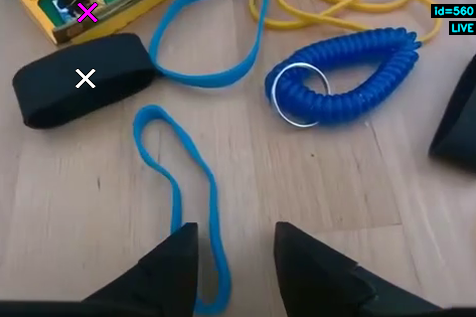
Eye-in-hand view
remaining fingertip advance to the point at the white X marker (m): 0.035
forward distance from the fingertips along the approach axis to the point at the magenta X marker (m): 0.066
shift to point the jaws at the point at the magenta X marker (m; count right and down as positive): -0.063, -0.077
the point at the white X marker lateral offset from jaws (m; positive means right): -0.057
